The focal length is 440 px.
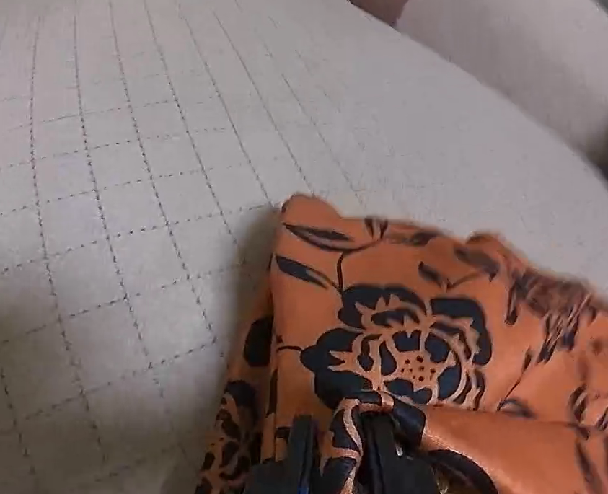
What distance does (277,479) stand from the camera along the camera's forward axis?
0.261ft

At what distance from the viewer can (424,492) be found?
0.07 meters

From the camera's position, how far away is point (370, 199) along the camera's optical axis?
0.27 metres

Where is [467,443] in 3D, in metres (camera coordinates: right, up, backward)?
(0.043, -0.051, -0.104)

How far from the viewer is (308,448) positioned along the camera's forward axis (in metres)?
0.09

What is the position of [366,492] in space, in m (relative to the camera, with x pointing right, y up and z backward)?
(0.013, -0.051, -0.082)

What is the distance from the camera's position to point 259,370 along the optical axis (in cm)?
15.0

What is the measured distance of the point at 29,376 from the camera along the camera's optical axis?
131mm

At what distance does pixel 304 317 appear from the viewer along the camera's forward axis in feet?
0.48

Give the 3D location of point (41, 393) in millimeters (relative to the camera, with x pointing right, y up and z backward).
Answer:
(-92, -48, -129)

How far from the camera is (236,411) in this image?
0.14 meters

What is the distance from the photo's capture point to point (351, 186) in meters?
0.27
